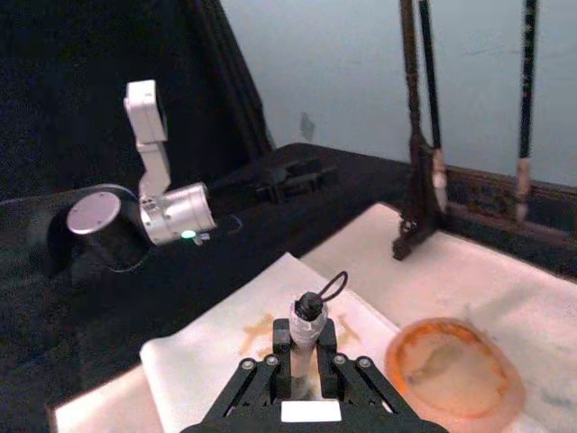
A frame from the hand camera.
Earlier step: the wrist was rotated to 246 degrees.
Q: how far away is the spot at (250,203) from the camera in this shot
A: 40.9 cm
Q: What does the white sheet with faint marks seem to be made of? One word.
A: Paper
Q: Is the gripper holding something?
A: Yes, it is.
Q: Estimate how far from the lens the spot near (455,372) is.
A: 28.6 cm
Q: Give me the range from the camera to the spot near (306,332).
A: 14.1 cm
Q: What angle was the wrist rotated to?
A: The wrist was rotated to 246 degrees.
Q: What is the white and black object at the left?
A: It is a robot arm.
